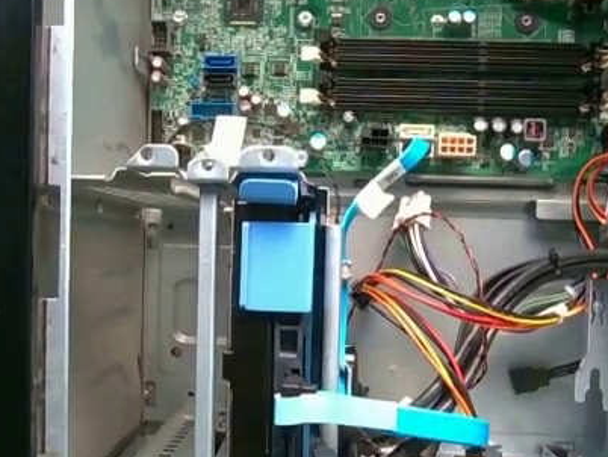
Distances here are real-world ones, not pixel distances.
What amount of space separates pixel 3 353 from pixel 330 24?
232 mm

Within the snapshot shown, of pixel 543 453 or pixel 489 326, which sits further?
pixel 543 453

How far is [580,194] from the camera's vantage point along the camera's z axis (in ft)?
1.04

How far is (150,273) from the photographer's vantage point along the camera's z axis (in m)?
0.33

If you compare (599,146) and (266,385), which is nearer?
(266,385)

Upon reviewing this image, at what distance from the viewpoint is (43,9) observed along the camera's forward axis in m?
0.17

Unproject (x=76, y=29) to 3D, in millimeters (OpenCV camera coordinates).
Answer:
(-90, -79, 239)

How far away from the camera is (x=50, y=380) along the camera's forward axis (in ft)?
0.55

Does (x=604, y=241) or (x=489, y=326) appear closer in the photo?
(x=489, y=326)

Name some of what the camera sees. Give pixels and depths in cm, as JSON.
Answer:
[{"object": "disk", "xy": [259, 394], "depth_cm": 17.8}]

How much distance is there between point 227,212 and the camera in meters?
0.18

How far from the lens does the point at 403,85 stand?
311 mm

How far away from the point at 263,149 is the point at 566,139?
0.668ft

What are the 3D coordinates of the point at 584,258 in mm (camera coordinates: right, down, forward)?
(124, 13, 265)

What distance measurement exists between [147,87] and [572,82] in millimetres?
221

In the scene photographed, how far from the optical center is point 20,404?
0.16 metres

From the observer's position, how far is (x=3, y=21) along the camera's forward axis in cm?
16.2

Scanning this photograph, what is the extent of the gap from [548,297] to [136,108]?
225 millimetres
